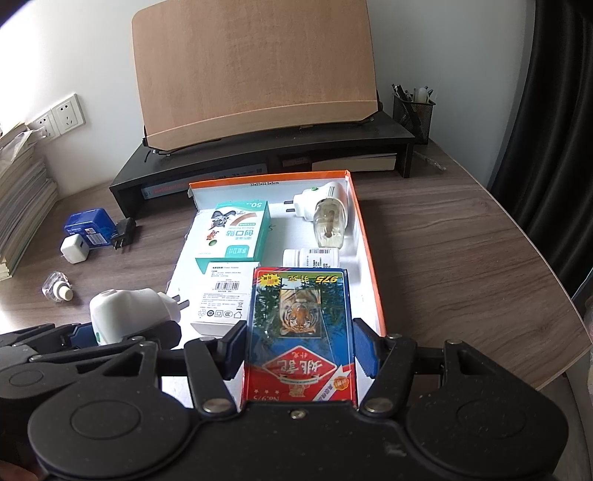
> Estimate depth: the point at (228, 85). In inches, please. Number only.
14.1
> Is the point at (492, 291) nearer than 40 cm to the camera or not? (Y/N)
Y
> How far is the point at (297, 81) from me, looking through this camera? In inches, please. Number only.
14.4
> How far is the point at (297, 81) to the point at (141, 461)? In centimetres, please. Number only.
45.9
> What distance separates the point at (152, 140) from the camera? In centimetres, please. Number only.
37.4
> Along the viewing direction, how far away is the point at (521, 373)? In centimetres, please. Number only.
19.4
